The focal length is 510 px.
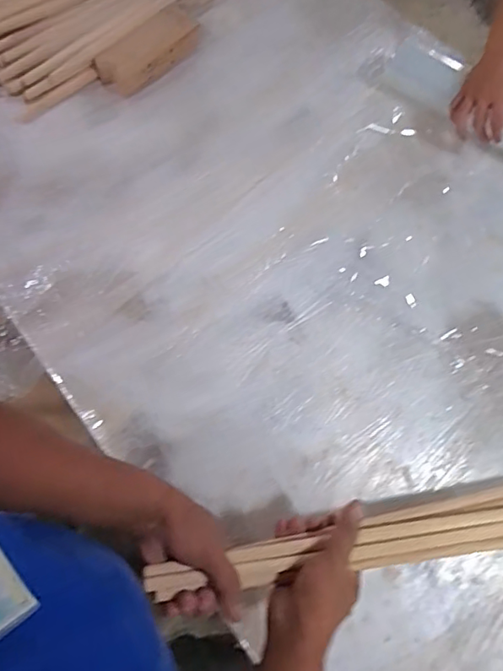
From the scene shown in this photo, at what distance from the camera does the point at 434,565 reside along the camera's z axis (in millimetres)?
685

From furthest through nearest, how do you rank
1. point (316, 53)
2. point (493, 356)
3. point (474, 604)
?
point (316, 53), point (493, 356), point (474, 604)

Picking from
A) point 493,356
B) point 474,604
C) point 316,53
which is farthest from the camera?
point 316,53

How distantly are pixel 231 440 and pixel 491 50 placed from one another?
742 mm

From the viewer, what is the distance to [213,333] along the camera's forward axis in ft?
2.516

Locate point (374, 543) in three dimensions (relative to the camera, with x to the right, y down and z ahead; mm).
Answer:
(131, 215, 595)

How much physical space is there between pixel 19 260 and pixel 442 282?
2.208ft

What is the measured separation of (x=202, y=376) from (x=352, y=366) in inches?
8.53

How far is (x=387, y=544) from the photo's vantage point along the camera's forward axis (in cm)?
59.9

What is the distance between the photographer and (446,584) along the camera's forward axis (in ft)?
2.234

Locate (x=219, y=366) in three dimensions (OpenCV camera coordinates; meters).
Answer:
(-0.046, 0.040, 0.752)

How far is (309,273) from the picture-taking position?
2.644ft

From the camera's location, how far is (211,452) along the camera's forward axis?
714 millimetres

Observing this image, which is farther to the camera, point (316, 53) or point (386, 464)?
point (316, 53)

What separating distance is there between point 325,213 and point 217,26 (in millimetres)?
503

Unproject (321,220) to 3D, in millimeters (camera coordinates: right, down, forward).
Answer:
(118, -195, 831)

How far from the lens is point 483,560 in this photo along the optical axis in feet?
2.265

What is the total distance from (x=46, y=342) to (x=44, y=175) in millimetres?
291

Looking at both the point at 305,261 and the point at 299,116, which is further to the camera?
the point at 299,116

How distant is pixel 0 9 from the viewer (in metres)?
0.854

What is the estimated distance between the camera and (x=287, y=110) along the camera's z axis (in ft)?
2.962

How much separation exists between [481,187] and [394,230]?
0.654 feet

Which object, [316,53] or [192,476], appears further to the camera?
[316,53]
